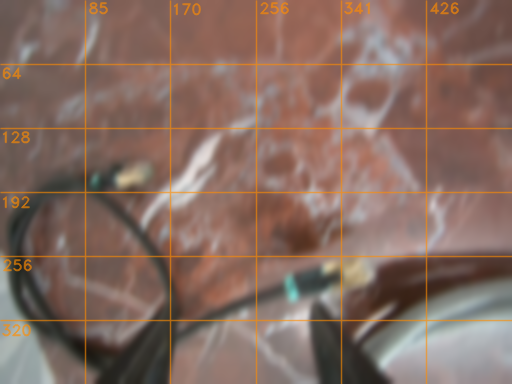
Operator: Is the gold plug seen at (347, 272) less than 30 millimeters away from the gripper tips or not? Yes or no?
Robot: no
